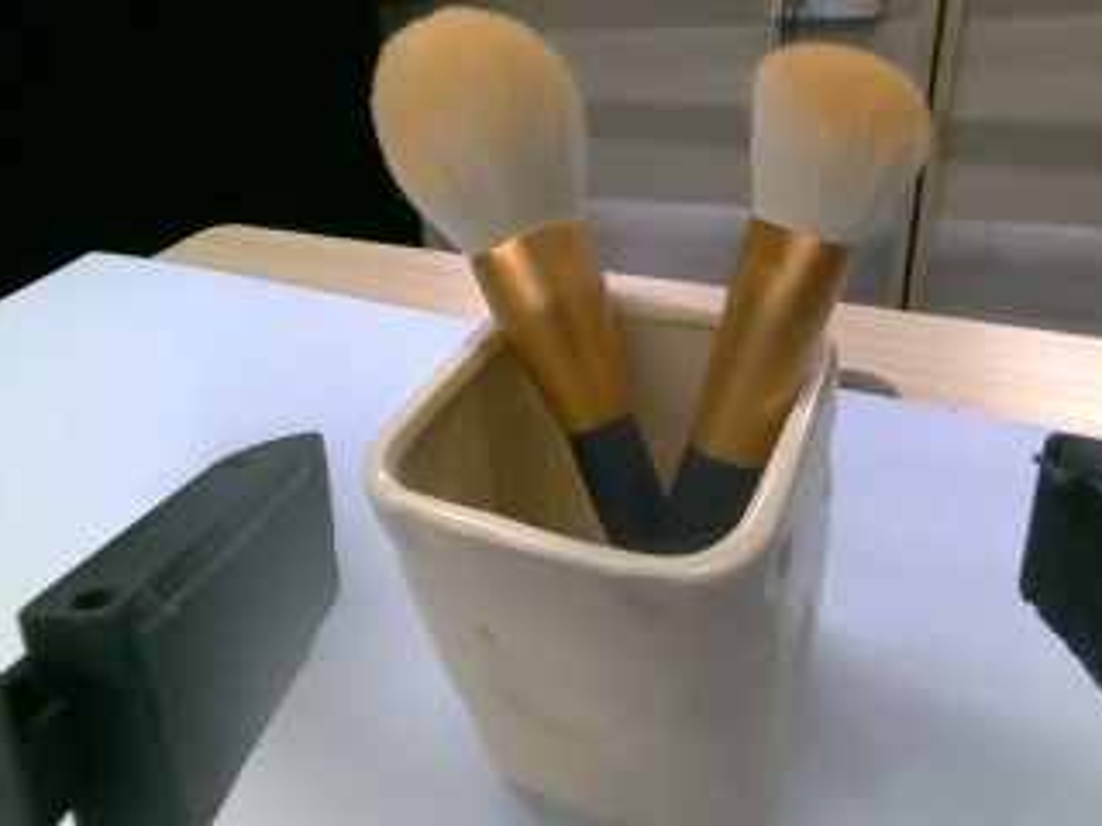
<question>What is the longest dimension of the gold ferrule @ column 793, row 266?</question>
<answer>0.046 meters.</answer>
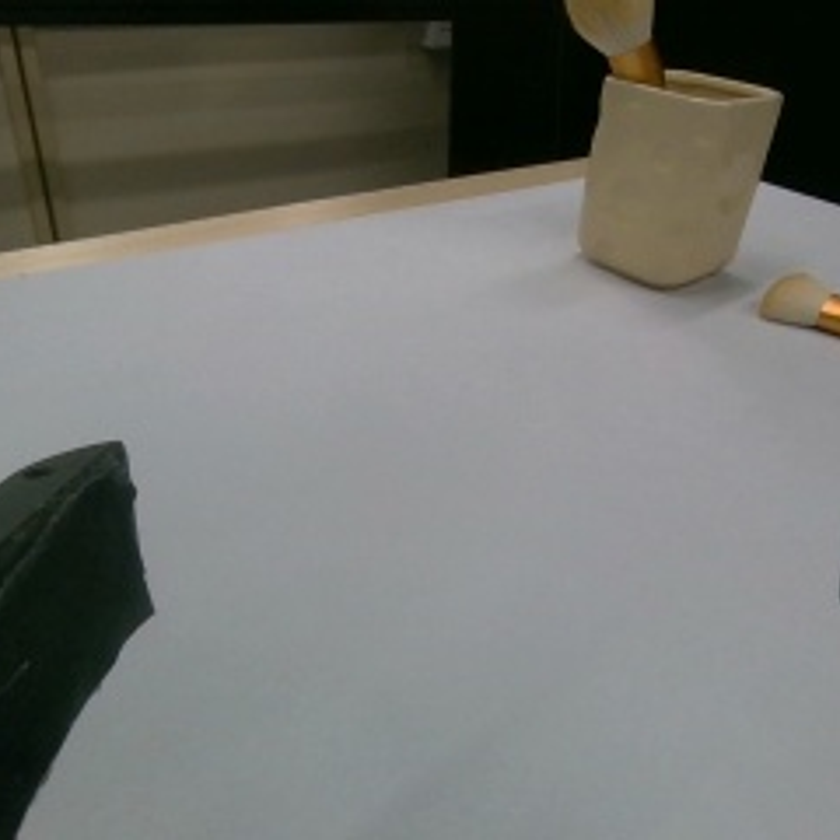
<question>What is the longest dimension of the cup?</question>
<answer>0.133 meters.</answer>
